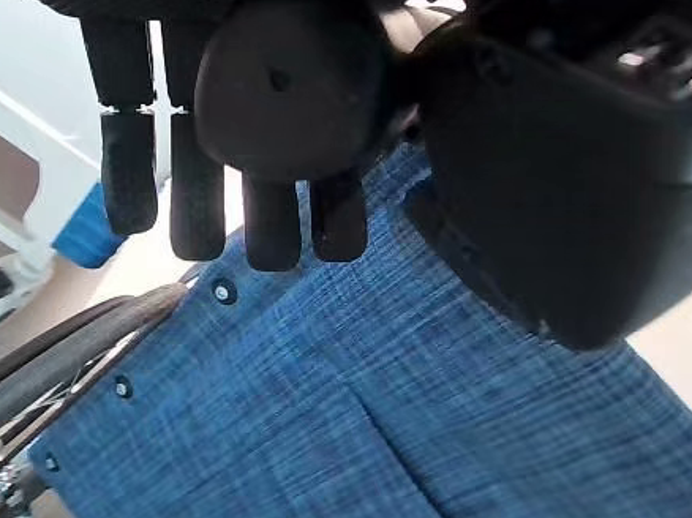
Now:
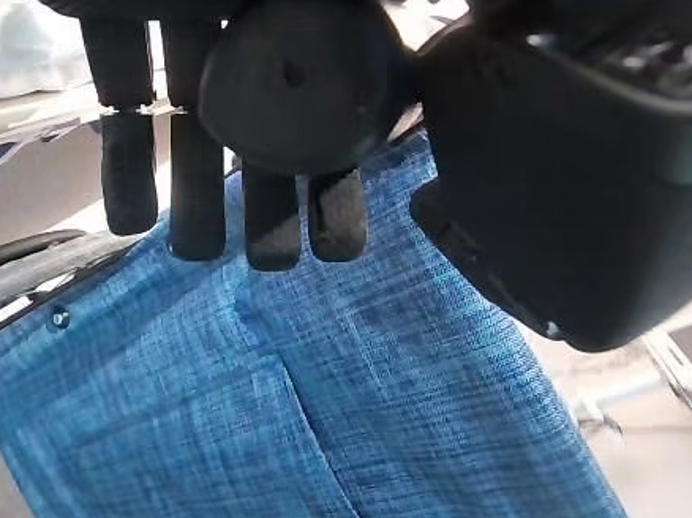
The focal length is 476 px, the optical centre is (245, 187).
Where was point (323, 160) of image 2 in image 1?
on the gripper
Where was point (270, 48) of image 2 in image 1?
on the gripper
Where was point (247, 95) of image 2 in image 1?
on the gripper
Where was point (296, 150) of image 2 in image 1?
on the gripper
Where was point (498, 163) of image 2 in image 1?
on the gripper
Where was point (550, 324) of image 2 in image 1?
on the gripper
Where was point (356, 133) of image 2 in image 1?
on the gripper
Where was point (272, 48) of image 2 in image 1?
on the gripper
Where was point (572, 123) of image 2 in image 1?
on the gripper
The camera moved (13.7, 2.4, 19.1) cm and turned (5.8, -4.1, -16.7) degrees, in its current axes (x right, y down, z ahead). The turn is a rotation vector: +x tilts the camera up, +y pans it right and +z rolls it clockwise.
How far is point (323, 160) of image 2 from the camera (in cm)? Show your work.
Same point in image 1: it moves with the camera, so can't triangulate
Depth by eye ~ 7.8 cm
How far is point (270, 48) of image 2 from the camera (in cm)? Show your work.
Same point in image 1: it moves with the camera, so can't triangulate
Depth by eye ~ 7.1 cm
